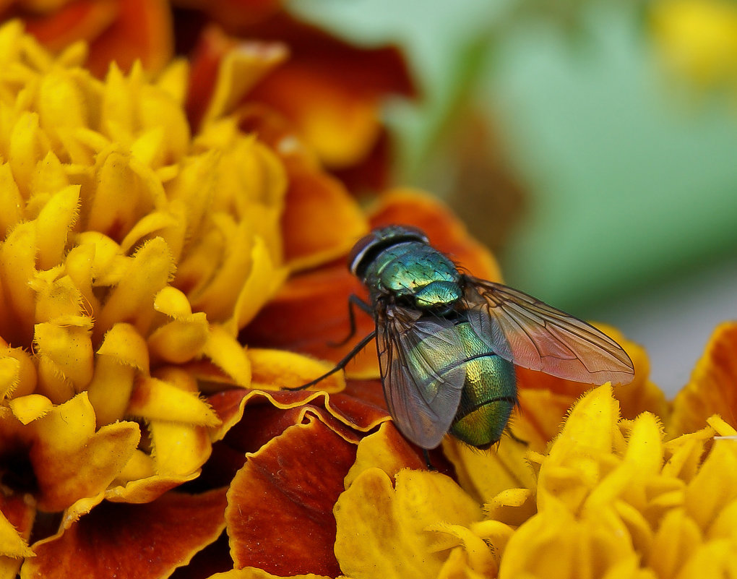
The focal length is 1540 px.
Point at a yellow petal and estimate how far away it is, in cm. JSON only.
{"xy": [77, 453], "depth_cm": 5.5}
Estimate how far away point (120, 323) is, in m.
0.058
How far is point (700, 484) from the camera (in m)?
0.052
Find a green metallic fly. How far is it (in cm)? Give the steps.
Location: (462, 340)
Opposite edges: (352, 296), (626, 382)
Apparent size = sqrt((626 - 352)^2 + (382 - 296)^2) = 287 px
True size: about 1.1 cm
Depth = focal length * true size / apparent size = 1540 * 1.1 / 287 = 5.9 cm
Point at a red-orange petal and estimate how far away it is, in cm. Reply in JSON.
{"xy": [289, 502], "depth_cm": 5.5}
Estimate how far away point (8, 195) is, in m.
0.057
